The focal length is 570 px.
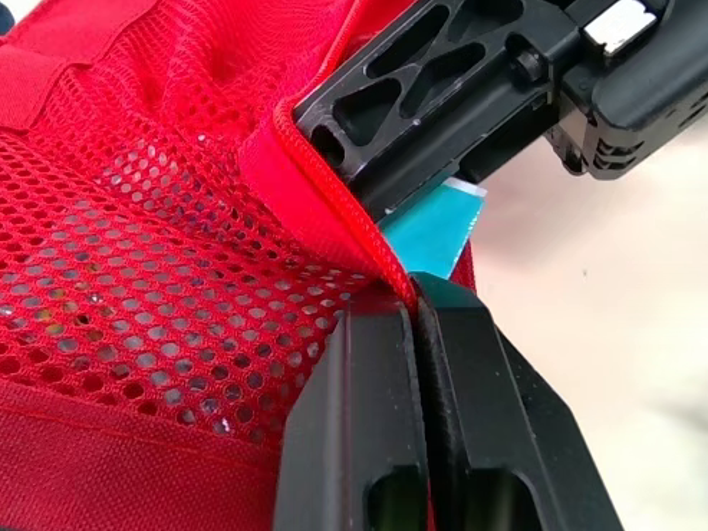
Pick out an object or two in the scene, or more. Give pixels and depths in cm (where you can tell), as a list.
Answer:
- small teal packet [432,224]: 10.2 cm
- mesh pocket [76,251]

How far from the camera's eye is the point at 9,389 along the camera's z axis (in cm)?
9.2

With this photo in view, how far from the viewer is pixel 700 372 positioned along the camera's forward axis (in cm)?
13.7

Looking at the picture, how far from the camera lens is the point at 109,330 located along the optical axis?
4.05 inches

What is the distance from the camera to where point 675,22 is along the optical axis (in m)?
0.08

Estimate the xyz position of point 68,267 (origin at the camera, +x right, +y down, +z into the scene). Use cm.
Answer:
(-5.8, 0.0, 11.3)

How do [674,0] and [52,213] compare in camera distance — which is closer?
[674,0]

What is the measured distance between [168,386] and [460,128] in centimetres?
6.7

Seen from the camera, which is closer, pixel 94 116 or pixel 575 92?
pixel 575 92

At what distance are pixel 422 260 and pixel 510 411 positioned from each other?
43mm

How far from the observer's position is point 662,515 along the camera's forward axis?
0.12 metres

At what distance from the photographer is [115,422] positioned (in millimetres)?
91

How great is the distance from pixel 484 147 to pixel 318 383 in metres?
0.06

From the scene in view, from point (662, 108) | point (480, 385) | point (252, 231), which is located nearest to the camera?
point (480, 385)

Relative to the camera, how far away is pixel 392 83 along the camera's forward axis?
9.9 centimetres

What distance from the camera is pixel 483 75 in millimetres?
92

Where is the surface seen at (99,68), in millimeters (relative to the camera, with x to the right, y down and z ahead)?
(-79, -61, 171)

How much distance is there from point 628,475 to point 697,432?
0.75 inches
